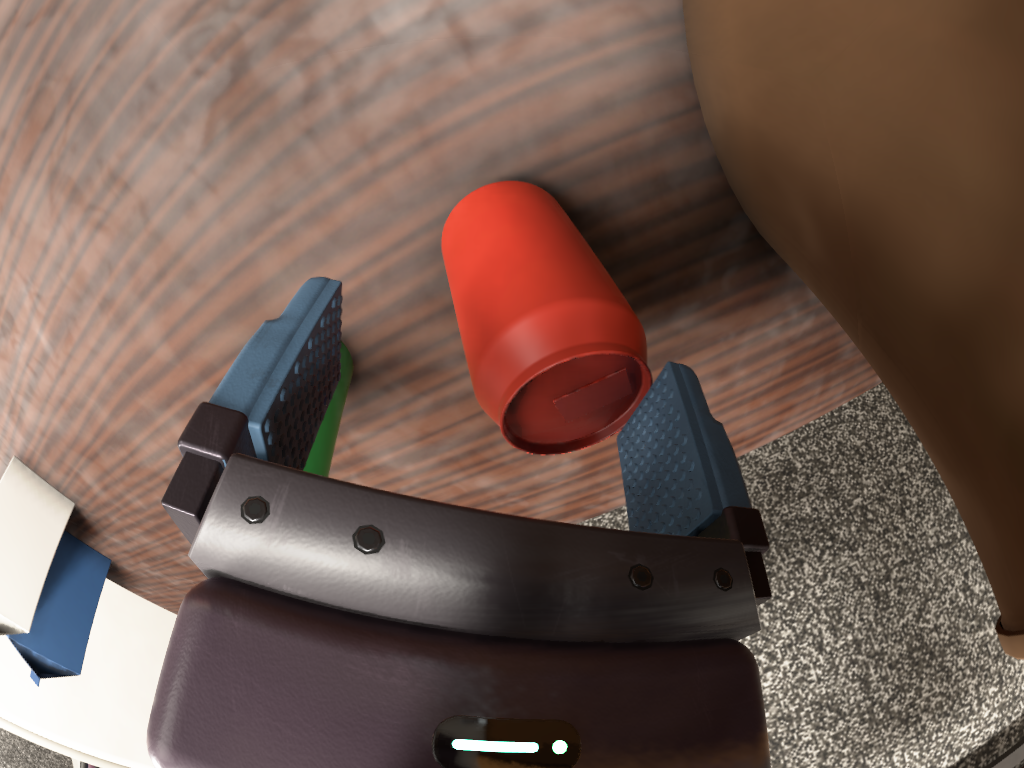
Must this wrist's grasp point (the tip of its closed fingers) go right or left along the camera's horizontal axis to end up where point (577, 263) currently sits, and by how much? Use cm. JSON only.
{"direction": "right", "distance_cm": 2.5}

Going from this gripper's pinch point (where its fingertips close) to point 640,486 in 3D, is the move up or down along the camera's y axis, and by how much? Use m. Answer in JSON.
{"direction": "down", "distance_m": 0.035}

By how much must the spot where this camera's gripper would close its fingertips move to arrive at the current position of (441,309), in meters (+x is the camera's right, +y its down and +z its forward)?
(-0.035, -0.037, 0.111)

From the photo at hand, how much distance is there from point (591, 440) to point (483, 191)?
110mm

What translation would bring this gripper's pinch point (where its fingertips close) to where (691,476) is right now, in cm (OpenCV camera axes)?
(4.9, 2.7, -3.0)

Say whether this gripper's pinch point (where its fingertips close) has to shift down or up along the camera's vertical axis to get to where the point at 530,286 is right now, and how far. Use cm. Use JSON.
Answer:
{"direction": "up", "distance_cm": 2.4}

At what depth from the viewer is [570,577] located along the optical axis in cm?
6.3

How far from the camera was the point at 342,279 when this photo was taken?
222 mm

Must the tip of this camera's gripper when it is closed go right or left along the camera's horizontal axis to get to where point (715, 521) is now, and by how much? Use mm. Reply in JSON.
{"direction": "right", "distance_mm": 51}

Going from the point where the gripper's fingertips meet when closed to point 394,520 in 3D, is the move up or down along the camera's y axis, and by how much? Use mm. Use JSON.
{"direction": "down", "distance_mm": 25}

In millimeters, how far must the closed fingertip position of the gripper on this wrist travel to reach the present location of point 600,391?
32

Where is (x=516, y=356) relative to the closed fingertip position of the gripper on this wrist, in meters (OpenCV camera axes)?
(0.006, -0.003, -0.009)

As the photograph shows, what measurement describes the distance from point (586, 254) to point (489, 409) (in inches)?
2.45

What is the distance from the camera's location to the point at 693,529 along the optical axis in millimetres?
95

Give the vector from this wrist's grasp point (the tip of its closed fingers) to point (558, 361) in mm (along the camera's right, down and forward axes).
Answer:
(17, -1, -15)

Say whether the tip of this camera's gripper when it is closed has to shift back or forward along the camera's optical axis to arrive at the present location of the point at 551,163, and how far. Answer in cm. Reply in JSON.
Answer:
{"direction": "forward", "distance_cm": 6.0}

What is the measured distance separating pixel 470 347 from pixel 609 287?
48 millimetres

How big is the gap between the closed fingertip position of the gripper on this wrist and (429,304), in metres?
0.122

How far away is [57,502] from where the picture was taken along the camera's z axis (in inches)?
13.18

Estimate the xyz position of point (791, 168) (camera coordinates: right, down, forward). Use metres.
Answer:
(0.096, -0.074, 0.118)
